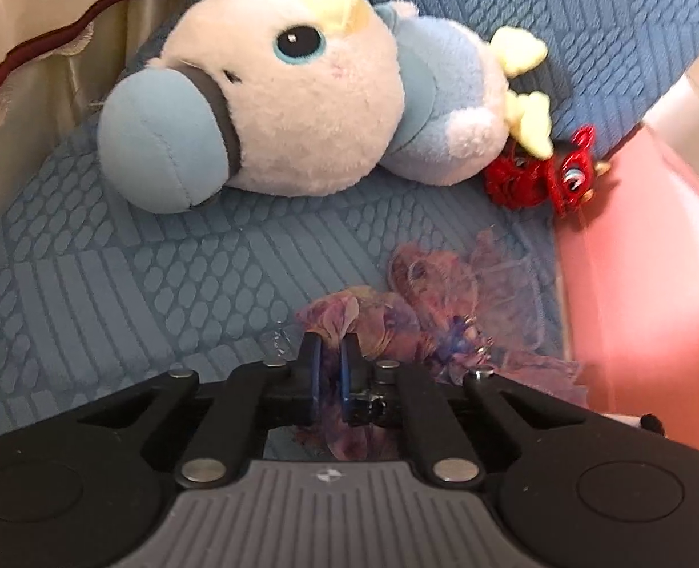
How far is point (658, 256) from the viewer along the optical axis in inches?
9.99

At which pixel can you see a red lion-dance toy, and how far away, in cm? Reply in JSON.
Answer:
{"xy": [542, 169], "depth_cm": 28.7}

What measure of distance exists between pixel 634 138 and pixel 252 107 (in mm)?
323

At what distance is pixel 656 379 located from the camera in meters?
0.224

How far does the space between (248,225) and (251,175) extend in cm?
3.6

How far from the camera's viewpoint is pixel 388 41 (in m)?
0.191

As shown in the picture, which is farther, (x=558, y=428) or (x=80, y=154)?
(x=80, y=154)

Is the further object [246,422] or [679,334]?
[679,334]

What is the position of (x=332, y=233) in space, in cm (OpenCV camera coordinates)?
(-1.0, -2.9, 24.5)

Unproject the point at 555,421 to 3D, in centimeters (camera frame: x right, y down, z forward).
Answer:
(4.3, 2.9, 7.8)

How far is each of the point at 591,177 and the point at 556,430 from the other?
10.81 inches

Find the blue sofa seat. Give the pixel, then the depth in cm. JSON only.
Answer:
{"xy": [102, 284], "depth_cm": 18.8}

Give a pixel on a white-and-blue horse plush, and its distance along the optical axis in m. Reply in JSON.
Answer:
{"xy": [273, 112], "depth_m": 0.175}

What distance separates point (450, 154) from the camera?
234 mm

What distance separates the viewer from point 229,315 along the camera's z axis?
21.1 cm

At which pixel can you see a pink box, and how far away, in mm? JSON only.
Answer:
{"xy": [662, 284], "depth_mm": 244}

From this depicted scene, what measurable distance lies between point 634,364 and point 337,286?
0.700ft

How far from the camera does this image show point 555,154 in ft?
0.938

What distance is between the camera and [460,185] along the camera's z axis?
0.310 metres

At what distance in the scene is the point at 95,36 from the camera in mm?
224

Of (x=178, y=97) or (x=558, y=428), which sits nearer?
(x=558, y=428)
